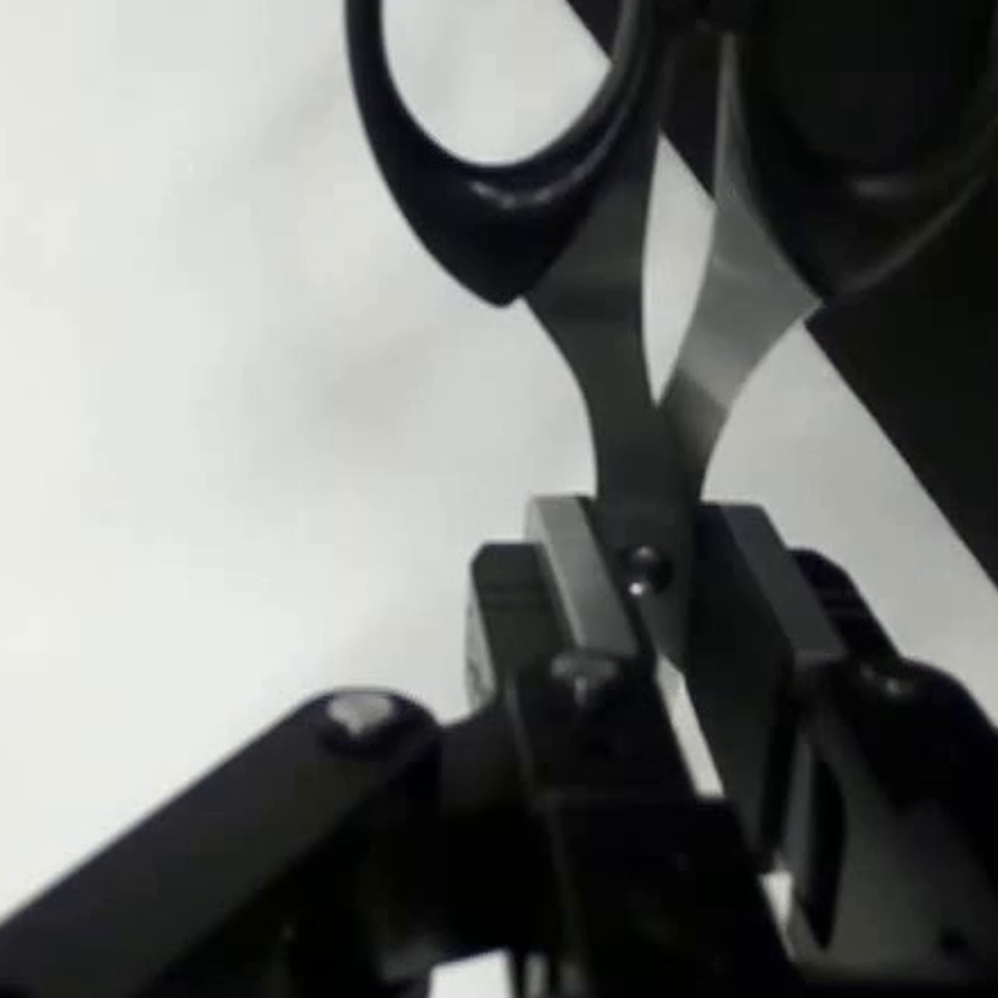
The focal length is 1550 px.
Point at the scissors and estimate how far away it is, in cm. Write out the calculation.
Position in the image: (525, 227)
Opposite edges: (392, 199), (973, 193)
Apparent size = √((973 − 392)² + (199 − 193)²) = 581 px
True size ≈ 5.8 cm
Distance from the camera = focal length × true size / apparent size = 1550 × 5.8 / 581 = 15.5 cm
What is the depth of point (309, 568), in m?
0.222
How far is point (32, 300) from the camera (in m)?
0.199
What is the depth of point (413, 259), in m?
0.197
